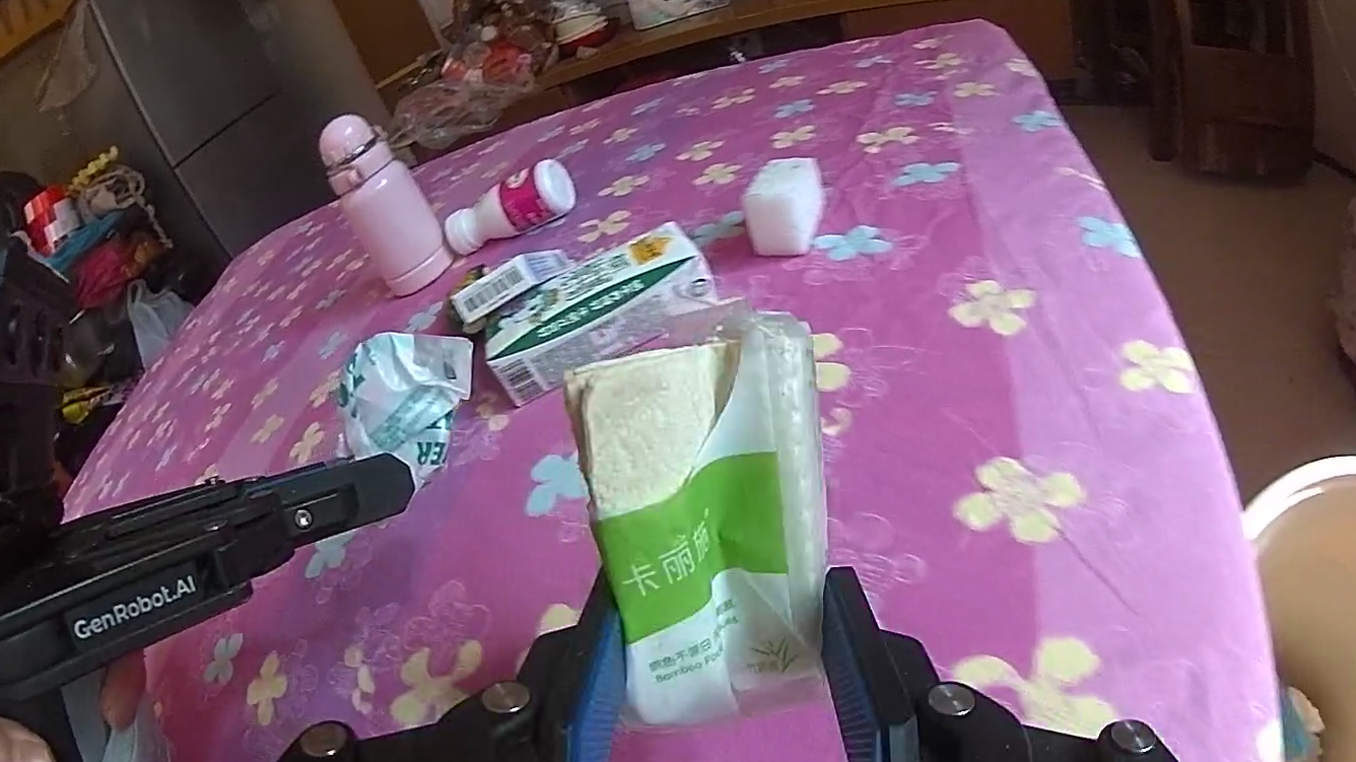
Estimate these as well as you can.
depth from camera for the tissue pack at (709, 510)
Tell me briefly.
4.3 inches from the camera.
Let's figure out how wide the tissue pack at (709, 510) is. Tell me briefly.
It's about 1.6 inches across.
